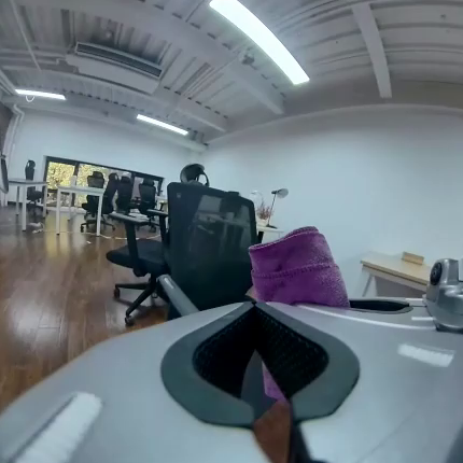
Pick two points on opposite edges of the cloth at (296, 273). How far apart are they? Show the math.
Real span ≈ 7.5 cm
Edges: (253, 283), (335, 264)
Span in the image = √((335 - 253)² + (283 - 264)²) = 84 px
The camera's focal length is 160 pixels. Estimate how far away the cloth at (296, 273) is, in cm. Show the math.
Distance = focal length · real span / span in the image = 160 · 7.5 / 84 = 14.3 cm
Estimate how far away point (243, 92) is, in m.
2.494
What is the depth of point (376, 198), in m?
1.695
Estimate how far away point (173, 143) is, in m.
4.363
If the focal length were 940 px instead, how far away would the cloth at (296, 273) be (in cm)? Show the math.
Distance = focal length · real span / span in the image = 940 · 7.5 / 84 = 83.9 cm
